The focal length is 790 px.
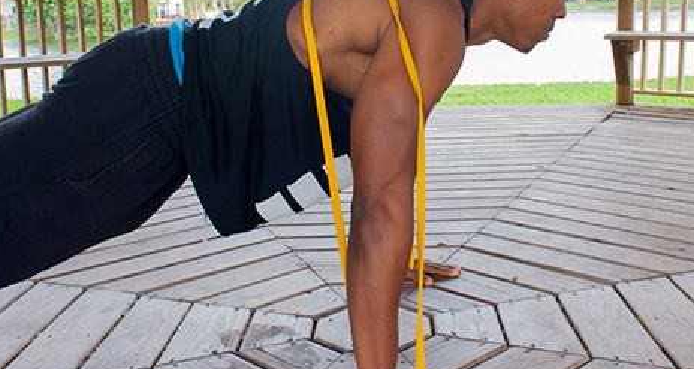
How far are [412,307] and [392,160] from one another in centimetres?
73

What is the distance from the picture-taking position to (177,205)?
296 cm

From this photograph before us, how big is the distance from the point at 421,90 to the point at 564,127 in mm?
3142

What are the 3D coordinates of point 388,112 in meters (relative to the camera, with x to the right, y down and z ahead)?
(0.06, -0.11, 1.21)

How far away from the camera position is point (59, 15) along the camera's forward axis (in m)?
4.66

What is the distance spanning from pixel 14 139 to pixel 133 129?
188 millimetres

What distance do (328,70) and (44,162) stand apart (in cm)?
49

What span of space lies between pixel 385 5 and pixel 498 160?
2251mm

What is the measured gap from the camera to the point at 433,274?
2018mm

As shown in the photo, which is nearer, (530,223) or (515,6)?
(515,6)

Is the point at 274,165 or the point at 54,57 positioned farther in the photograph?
the point at 54,57

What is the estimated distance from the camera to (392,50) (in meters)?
1.24

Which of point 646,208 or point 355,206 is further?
point 646,208

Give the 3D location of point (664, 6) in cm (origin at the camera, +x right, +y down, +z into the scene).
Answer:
(195, -109, 470)

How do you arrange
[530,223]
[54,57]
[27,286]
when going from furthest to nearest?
[54,57]
[530,223]
[27,286]

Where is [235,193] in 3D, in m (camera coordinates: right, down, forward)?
(-0.20, 0.02, 1.40)

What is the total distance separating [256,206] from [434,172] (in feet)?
6.29

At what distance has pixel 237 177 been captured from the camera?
139 cm

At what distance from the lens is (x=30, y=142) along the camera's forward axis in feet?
4.28

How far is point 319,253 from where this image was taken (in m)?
2.27

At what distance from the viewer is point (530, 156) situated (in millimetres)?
3518

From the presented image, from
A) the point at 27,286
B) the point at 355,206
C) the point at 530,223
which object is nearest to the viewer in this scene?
the point at 355,206

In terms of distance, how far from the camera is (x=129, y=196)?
137cm
